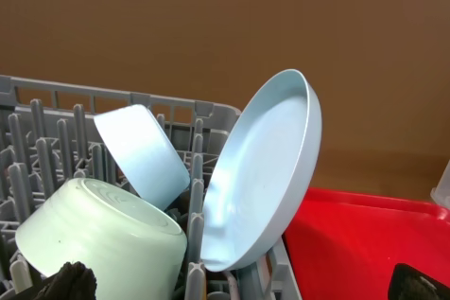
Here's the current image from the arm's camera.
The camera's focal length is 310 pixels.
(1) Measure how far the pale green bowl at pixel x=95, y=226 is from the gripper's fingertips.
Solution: I'd put it at 12.1 cm.
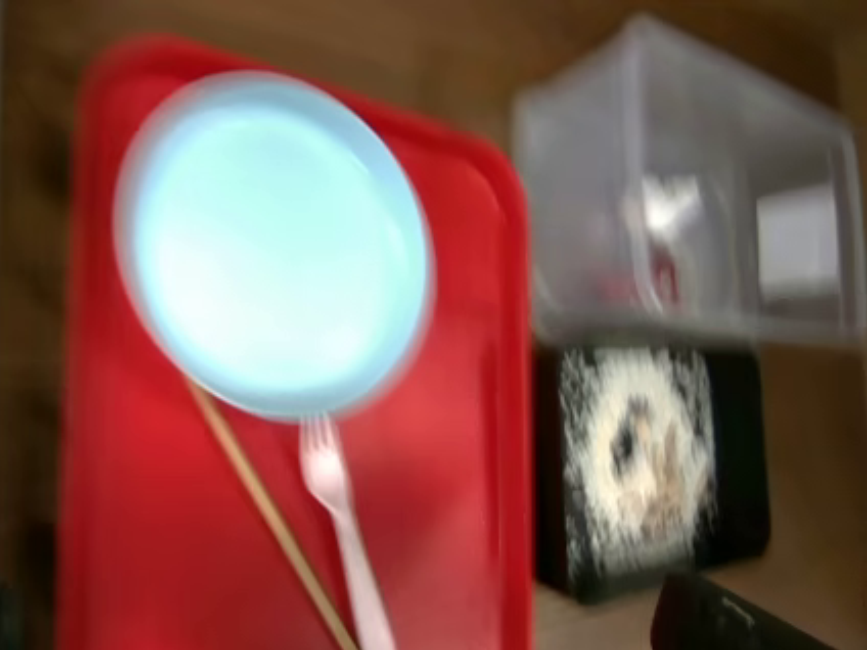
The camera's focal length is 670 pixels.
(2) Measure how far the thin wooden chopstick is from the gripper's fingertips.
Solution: I'd put it at 27.1 cm.
